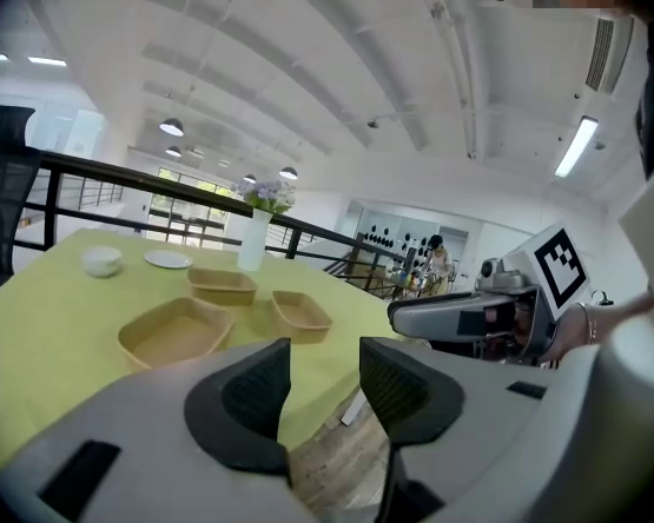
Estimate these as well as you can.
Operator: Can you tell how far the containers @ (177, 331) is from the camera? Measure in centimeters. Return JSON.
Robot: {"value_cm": 22.4}
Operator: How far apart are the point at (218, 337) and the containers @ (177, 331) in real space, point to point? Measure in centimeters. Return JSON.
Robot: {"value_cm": 6.8}
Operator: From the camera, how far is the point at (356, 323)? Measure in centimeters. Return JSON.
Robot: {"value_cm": 51.5}
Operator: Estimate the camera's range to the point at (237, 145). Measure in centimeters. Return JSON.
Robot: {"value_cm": 473.3}
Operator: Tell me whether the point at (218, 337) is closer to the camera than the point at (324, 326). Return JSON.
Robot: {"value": true}
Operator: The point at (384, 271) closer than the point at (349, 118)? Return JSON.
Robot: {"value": true}
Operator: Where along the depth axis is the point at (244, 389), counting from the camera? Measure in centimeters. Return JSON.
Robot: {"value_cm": 6.7}
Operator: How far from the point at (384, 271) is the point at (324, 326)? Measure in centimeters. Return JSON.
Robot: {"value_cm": 191.4}
